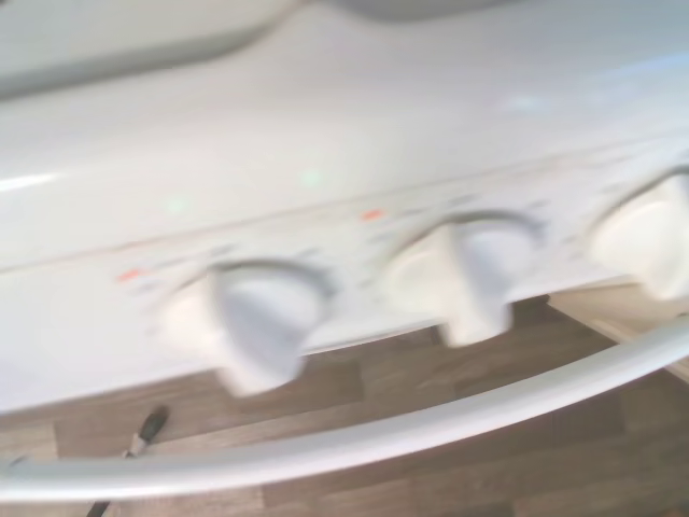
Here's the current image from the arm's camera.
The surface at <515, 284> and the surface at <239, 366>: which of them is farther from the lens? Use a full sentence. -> For the surface at <515, 284> versus the surface at <239, 366>, the deeper object is the surface at <515, 284>.
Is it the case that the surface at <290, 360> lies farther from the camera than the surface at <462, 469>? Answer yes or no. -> No.
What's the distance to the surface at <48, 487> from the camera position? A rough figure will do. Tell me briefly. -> The depth of the surface at <48, 487> is 29 cm.
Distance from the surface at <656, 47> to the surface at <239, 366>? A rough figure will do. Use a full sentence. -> The distance of the surface at <239, 366> from the surface at <656, 47> is about 14 cm.
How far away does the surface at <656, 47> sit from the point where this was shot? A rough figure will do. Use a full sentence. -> The z-distance from the camera to the surface at <656, 47> is 16 cm.
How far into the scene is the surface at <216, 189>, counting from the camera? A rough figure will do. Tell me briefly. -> The surface at <216, 189> is at a depth of 16 cm.
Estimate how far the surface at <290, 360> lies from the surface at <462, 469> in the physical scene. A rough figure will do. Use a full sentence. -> A string stretched from the surface at <462, 469> to the surface at <290, 360> would measure 96 cm.
